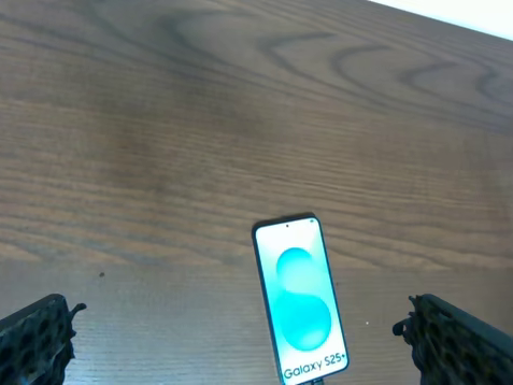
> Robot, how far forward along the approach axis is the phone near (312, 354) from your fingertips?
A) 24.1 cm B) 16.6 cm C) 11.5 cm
B) 16.6 cm
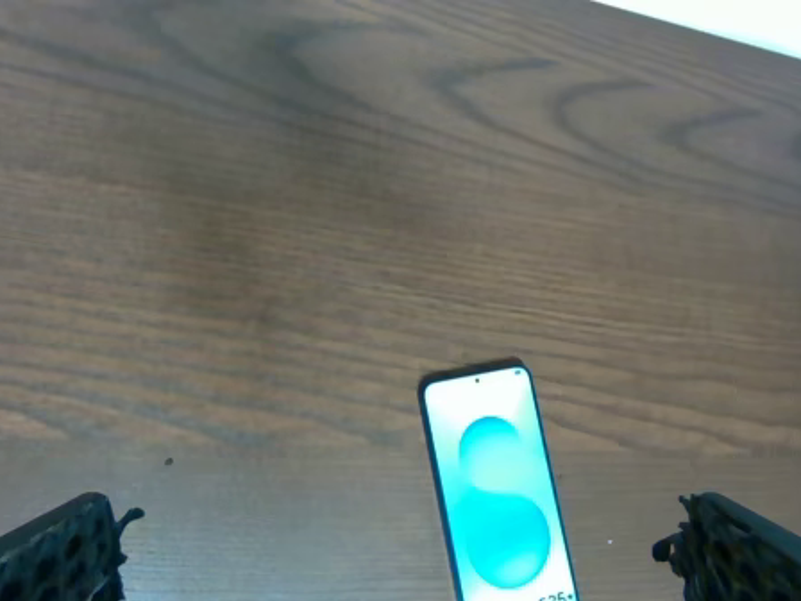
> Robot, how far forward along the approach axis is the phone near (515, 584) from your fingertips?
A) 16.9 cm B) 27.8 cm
A) 16.9 cm
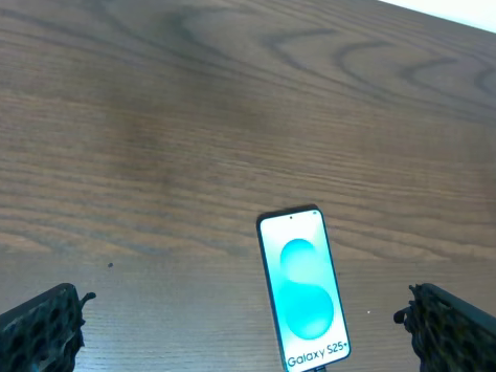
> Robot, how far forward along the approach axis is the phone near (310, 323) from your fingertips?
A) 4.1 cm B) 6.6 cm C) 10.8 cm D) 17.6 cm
D) 17.6 cm
